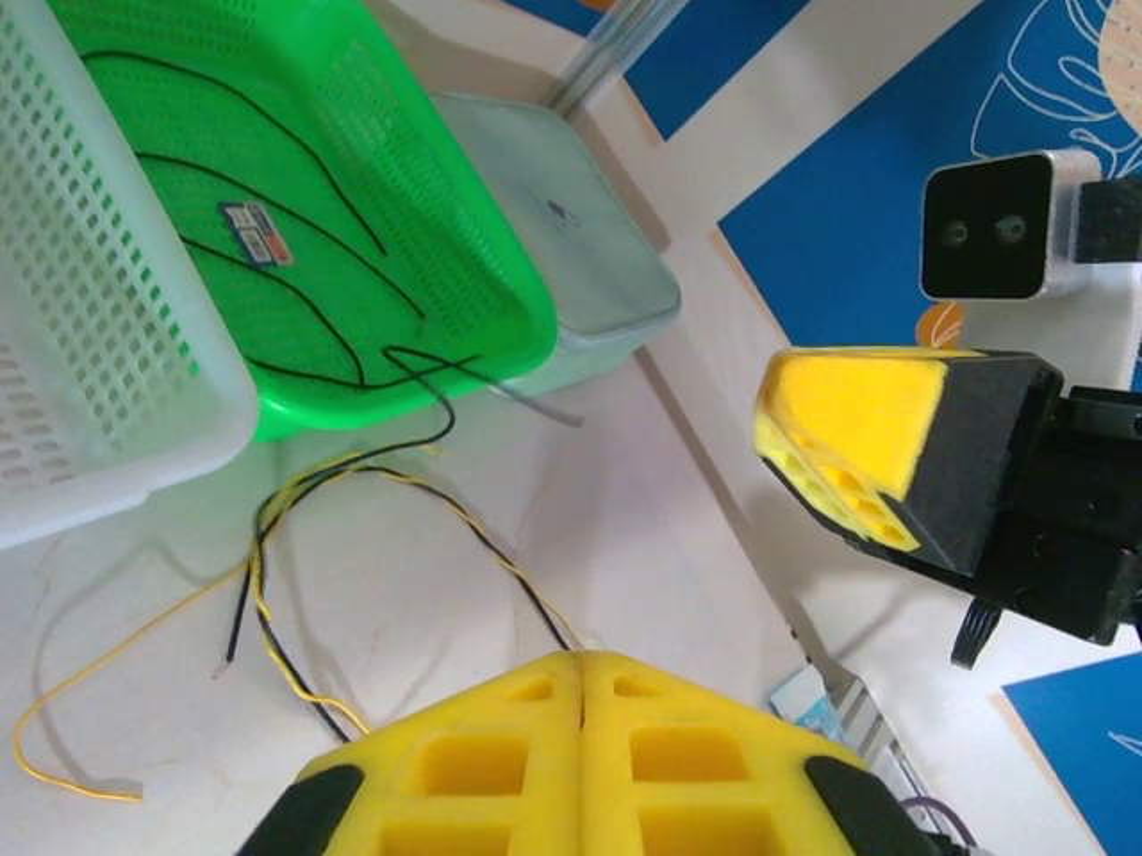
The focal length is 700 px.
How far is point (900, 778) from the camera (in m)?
0.700
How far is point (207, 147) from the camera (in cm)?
49.7
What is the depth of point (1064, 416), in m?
0.193
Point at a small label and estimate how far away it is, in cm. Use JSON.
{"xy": [252, 223], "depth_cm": 49.0}
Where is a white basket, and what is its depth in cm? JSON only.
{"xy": [129, 400], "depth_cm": 33.6}
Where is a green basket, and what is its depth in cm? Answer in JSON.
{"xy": [282, 106], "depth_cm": 56.5}
